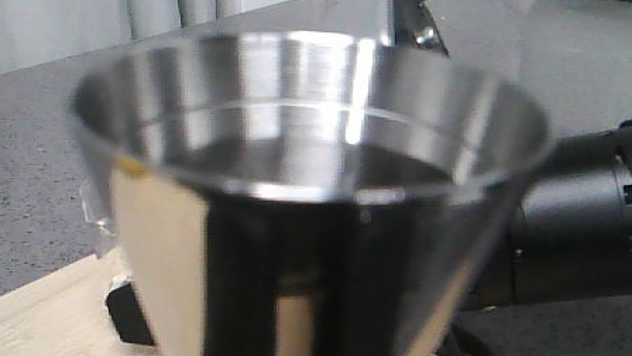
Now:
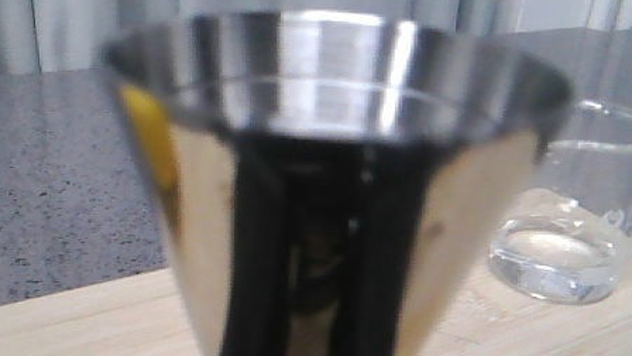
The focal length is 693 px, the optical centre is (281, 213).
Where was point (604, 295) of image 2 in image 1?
hidden
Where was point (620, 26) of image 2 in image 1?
out of view
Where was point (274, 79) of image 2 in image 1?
moved
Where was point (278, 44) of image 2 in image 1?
moved
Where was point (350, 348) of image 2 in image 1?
on the gripper
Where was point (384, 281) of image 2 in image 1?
on the gripper
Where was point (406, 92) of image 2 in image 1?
moved
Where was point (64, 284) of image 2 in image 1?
out of view
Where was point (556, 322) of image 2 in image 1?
out of view
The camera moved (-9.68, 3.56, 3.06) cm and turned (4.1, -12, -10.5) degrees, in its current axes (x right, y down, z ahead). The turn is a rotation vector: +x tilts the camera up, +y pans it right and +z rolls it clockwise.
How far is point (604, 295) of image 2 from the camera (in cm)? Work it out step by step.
In image 1: hidden, so can't triangulate
Depth ≈ 24.9 cm
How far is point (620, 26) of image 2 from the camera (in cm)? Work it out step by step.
In image 1: out of view, so can't triangulate
Depth ≈ 82.0 cm
